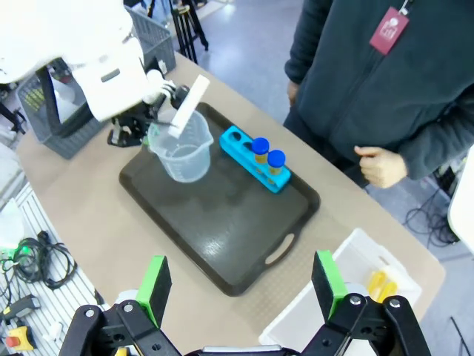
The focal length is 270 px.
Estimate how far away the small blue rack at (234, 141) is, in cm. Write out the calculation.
Actual size ≈ 17.1 cm
Edges: (224, 132), (284, 184)
Apparent size = √((284 - 224)² + (184 - 132)²) = 79 px
Depth = focal length × actual size / apparent size = 270 × 17.1 / 79 = 58.4 cm
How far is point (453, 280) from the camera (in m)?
1.259
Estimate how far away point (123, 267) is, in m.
0.550
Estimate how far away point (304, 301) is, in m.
0.520
